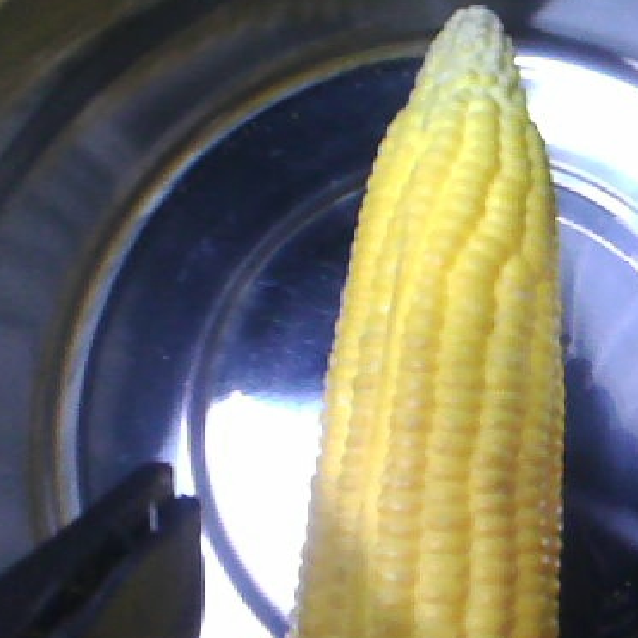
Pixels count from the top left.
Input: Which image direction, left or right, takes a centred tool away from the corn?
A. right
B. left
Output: B.
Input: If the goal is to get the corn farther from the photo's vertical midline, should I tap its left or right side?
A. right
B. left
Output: B.
